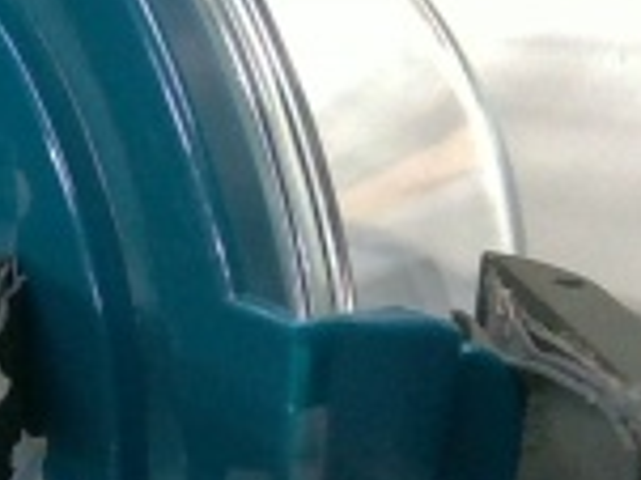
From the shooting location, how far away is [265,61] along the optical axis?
0.266ft

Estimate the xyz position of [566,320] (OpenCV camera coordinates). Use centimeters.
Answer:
(2.1, 0.7, 8.6)

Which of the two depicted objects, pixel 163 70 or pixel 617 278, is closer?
pixel 163 70

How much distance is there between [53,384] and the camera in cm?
9.0

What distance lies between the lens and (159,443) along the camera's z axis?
0.081 m

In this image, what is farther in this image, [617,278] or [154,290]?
[617,278]

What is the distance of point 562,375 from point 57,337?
0.153ft

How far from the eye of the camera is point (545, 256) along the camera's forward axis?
341mm

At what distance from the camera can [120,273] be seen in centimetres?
8.2

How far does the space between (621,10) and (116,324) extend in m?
0.346

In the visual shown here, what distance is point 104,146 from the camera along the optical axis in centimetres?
8.2

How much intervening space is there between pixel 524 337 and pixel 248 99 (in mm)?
34

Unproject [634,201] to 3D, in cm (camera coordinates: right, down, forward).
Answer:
(10.5, -1.3, 33.7)

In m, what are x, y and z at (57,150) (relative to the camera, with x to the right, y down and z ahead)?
(-0.025, -0.009, 0.086)

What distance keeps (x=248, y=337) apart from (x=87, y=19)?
3.3cm

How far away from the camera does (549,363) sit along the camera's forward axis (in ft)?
0.276

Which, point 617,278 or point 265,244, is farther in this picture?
point 617,278

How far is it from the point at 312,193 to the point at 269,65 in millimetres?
12

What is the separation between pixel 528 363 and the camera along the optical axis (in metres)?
0.086

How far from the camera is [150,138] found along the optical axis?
7.7cm
